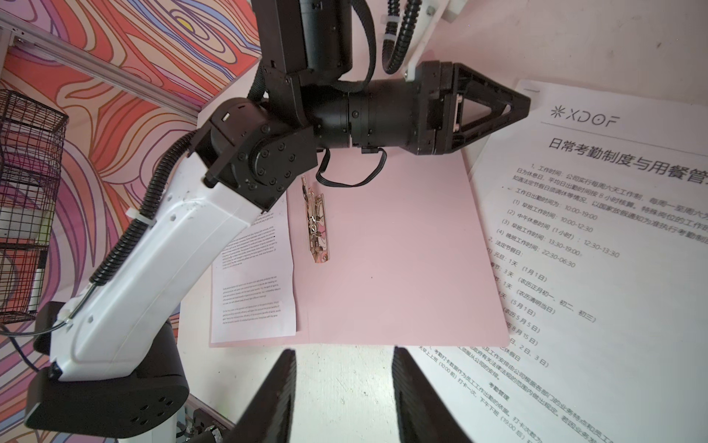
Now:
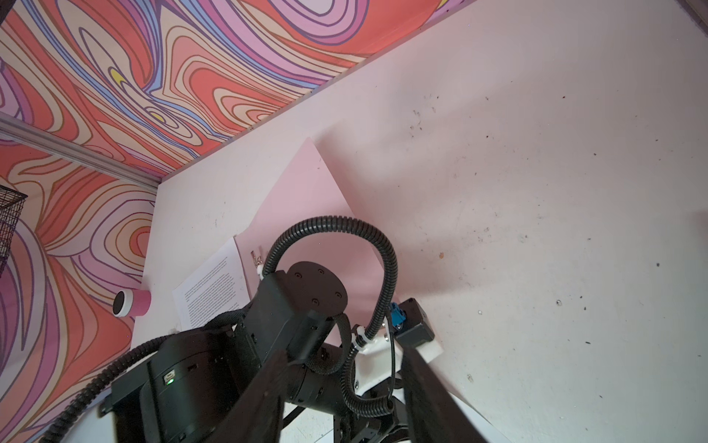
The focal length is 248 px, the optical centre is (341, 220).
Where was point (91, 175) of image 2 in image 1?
[133, 102]
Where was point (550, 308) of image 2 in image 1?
out of view
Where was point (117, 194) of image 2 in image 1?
[160, 123]
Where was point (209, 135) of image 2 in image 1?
[242, 48]
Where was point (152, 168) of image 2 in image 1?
[190, 95]
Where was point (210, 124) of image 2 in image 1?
[243, 31]
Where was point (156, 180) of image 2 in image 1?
[196, 109]
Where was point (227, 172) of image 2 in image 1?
hidden
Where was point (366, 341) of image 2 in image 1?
moved
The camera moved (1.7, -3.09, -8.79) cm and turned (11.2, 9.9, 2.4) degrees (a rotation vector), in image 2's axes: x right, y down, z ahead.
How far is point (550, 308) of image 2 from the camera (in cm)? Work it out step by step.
Same point in image 1: out of view, so can't triangulate
Depth by eye ≈ 27.0 cm
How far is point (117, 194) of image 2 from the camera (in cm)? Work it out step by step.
Same point in image 1: (160, 123)
Lens distortion: small
Corrected for the turn = (160, 123) rotated by (-11.2, -9.9, -2.4) degrees = (94, 174)
Disparity in x = 94 - 117 = -23 px
Pixels from centre = 94 - 341 = -247 px
Depth = (focal length × move right - pixels from centre × move ahead) / disparity = (248 × 1.7 - (-247) × (-8.79)) / (-23) = (421.6 - 2171.13) / (-23) = -1749.53 / (-23) = 76.1 cm
